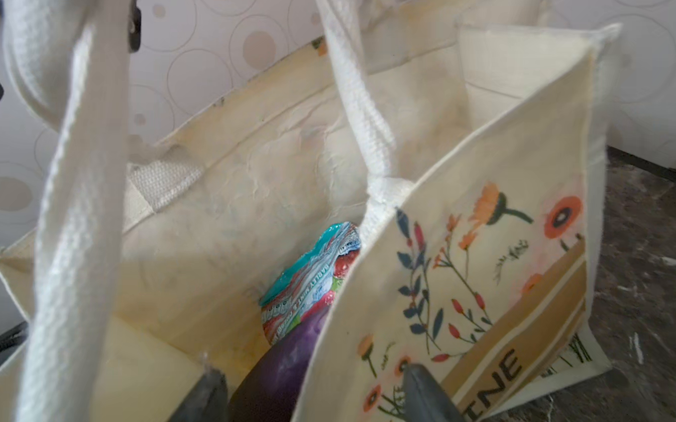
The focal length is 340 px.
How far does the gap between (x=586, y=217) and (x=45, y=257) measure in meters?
0.230

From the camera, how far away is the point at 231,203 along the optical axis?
0.249 meters

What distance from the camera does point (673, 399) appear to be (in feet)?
0.961

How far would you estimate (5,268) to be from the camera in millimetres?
163

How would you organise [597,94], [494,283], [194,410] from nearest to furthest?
[194,410], [597,94], [494,283]

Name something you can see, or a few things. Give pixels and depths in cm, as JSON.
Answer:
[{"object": "teal packet", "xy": [312, 268], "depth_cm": 29.5}]

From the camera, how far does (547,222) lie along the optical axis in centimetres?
17.3

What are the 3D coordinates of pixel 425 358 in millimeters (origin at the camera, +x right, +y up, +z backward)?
(40, -64, -164)

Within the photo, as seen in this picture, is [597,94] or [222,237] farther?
[222,237]

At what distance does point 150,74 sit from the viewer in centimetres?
49.1

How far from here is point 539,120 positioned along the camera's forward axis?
13.4cm

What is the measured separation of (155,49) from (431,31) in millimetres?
447

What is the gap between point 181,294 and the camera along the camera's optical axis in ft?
0.858

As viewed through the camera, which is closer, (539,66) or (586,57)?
(586,57)

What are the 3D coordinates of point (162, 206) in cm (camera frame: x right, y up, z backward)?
(-11.8, 0.3, -21.8)

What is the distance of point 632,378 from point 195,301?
37.1 cm

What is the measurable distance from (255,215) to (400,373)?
15.8cm

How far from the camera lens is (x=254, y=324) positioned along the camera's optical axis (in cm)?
33.2
